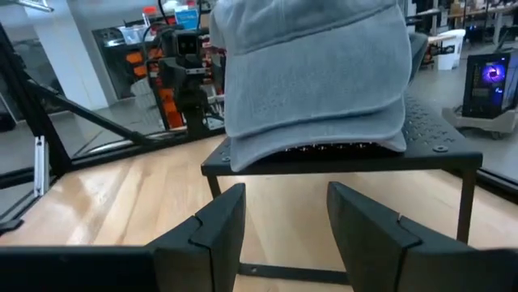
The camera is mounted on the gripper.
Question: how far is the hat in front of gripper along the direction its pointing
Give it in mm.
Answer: 98

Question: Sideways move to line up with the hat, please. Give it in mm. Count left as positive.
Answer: -31

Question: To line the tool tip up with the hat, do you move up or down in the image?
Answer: up

